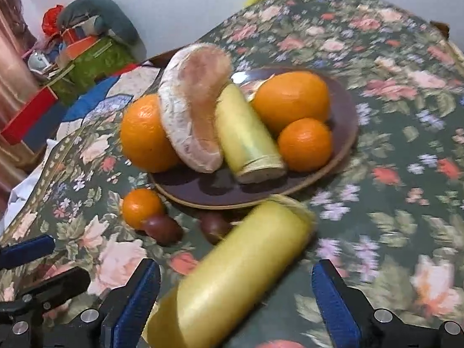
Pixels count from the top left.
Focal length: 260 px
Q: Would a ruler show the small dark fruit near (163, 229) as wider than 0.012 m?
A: yes
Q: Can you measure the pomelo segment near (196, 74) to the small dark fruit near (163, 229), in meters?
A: The distance is about 0.113 m.
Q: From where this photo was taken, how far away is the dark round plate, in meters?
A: The depth is 0.198 m.
